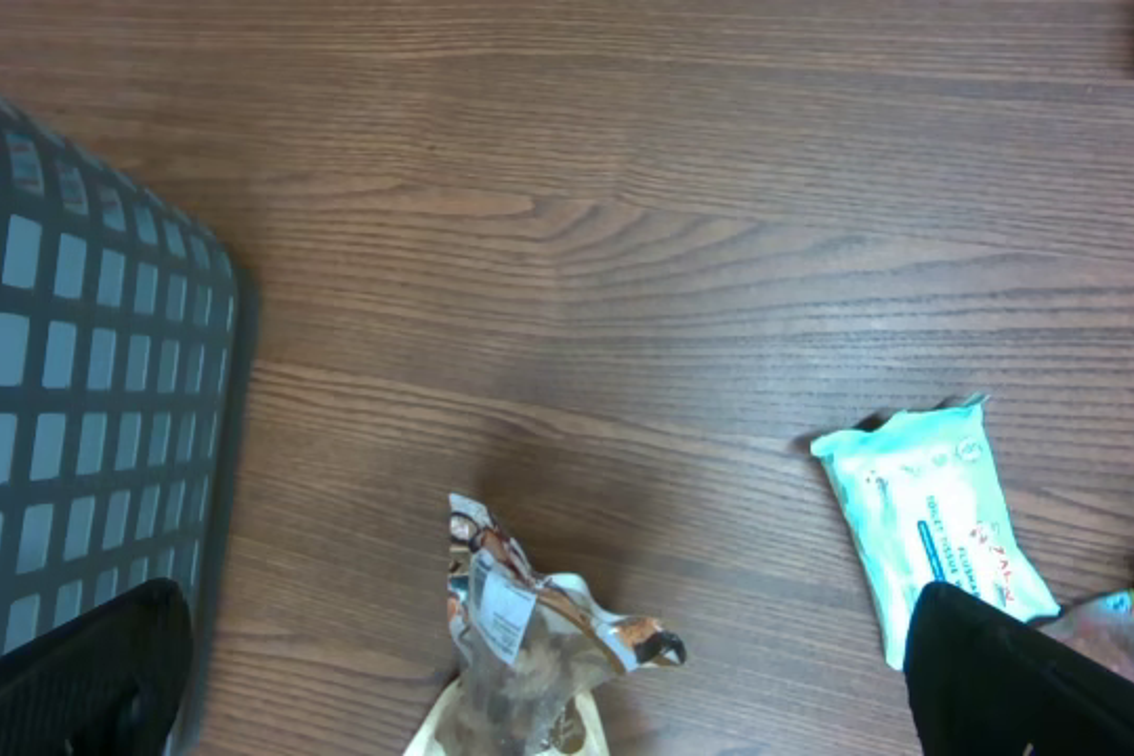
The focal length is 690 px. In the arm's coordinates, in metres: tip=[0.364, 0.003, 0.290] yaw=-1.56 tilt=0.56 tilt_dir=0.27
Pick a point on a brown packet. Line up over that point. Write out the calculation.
Brown packet: pixel (557, 664)
Where the gripper would land: (622, 485)
Error right in the picture ~ -0.026 m
Error up in the picture ~ -0.076 m
Picture right, in the arm's axes = (cos(yaw), sin(yaw)) = (cos(-1.56), sin(-1.56)) = (0.011, -1.000)
Picture up, in the arm's axes = (-sin(yaw), cos(yaw)) = (1.000, 0.011)
Move = error right * picture right + error up * picture up = -0.026 * (0.011, -1.000) + (-0.076) * (1.000, 0.011) = (-0.076, 0.025) m
New position = tip + move = (0.364, 0.003) + (-0.076, 0.025) = (0.288, 0.028) m
Distance to move = sqrt((-0.076)**2 + 0.025**2) = 0.080 m
Lined up already (within 0.02 m)? 0.080 >= 0.02, so no
